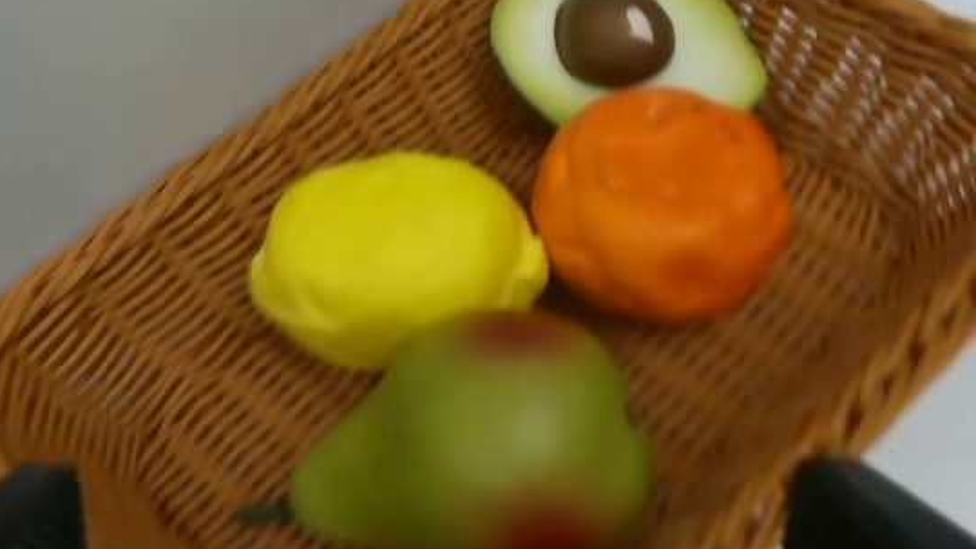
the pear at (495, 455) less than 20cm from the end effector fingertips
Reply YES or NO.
YES
